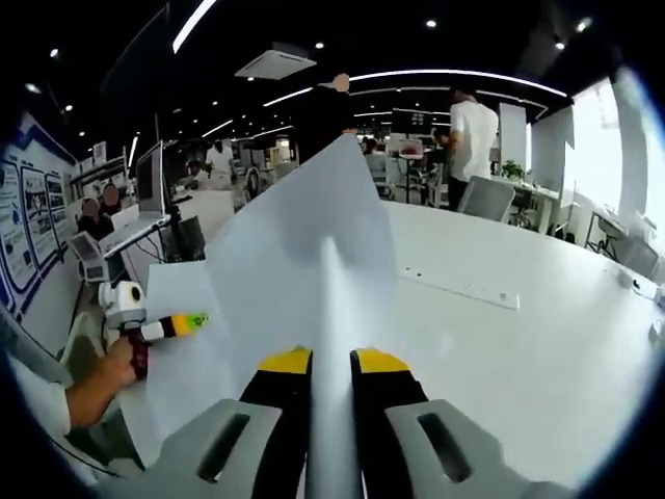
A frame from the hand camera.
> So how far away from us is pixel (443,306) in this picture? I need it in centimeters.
35.7 centimeters.
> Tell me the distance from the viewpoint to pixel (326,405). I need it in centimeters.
6.5 centimeters.
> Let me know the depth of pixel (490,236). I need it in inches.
24.4 inches.
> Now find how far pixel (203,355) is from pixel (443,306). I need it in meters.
0.380 meters.
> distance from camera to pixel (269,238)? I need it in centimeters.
15.9 centimeters.
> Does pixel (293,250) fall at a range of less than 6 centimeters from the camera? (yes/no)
No.
